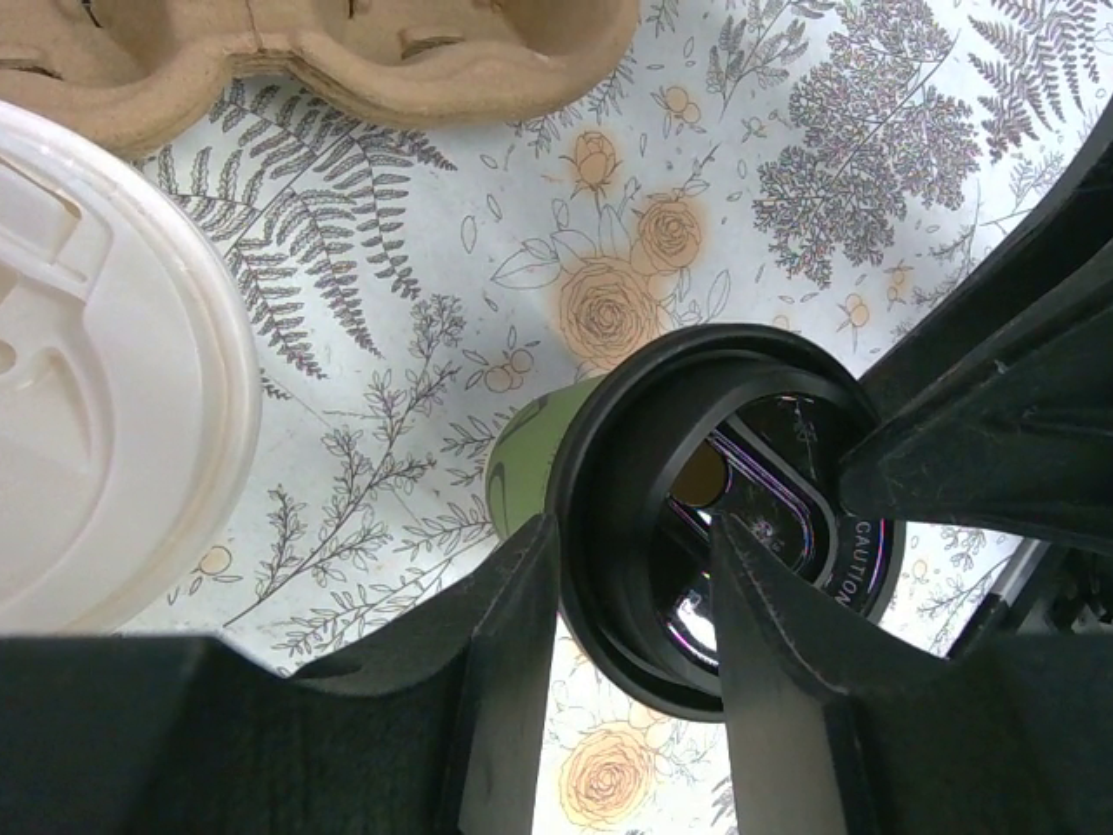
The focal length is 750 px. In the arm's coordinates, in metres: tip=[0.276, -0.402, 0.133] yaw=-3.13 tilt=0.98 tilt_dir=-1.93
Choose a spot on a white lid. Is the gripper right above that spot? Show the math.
White lid: pixel (84, 381)
Spot straight below the gripper: (637, 519)
Error right in the picture: about -0.091 m
Error up in the picture: about 0.024 m
Picture right, in the arm's axes = (cos(yaw), sin(yaw)) = (cos(-3.13), sin(-3.13)) = (-1.000, -0.012)
Picture up, in the arm's axes = (-sin(yaw), cos(yaw)) = (0.012, -1.000)
Move = error right * picture right + error up * picture up = -0.091 * (-1.000, -0.012) + 0.024 * (0.012, -1.000) = (0.091, -0.023) m
New position = tip + move = (0.276, -0.402) + (0.091, -0.023) = (0.367, -0.425) m
Length of the move = sqrt(0.091^2 + (-0.023)^2) = 0.094 m
Lined up (within 0.02 m)? 0.094 >= 0.02, so no
